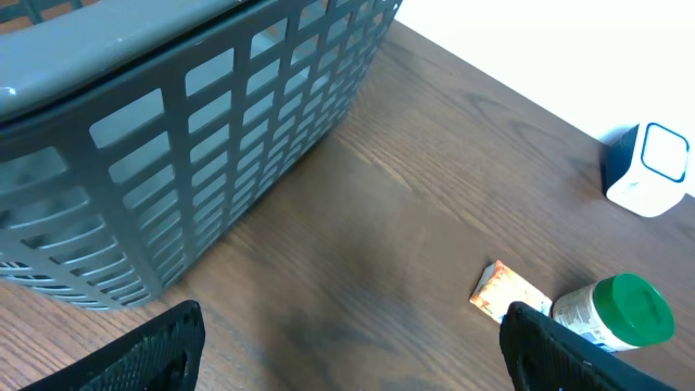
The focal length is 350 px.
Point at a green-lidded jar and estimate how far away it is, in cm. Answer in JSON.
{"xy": [616, 311], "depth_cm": 32.6}
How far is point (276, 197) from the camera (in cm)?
38.1
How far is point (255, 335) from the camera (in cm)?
30.5
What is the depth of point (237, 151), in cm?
21.5
